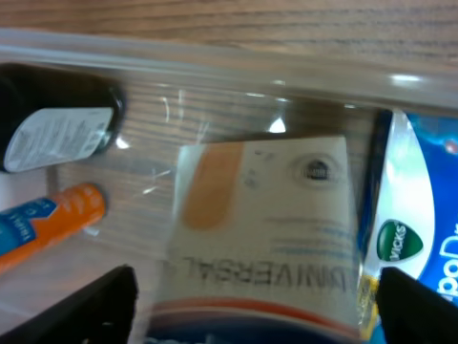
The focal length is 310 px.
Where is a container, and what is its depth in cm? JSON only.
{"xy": [211, 94], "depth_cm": 17.7}
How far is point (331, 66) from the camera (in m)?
0.161
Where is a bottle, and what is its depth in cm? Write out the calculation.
Pixel: (35, 115)
Edges: (37, 66), (37, 167)
Size in the image = 167 - 66 = 101 px
Real size: about 4.7 cm
Distance from the camera = focal length * real size / size in the image = 310 * 4.7 / 101 = 14.4 cm
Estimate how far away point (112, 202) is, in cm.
20.8
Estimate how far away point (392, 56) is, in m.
0.154
